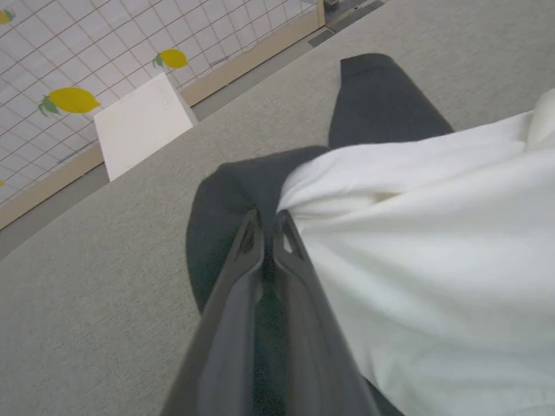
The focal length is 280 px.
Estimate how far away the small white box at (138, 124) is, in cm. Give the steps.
True size ≈ 23.3 cm
Endpoints: (101, 149), (181, 96)
Size in pixels = sqrt((181 - 101)^2 + (149 - 96)^2) = 96 px
Depth = focal length * true size / size in pixels = 280 * 23.3 / 96 = 68.0 cm
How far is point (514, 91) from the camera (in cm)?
21.9
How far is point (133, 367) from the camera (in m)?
0.215
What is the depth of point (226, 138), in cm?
29.3
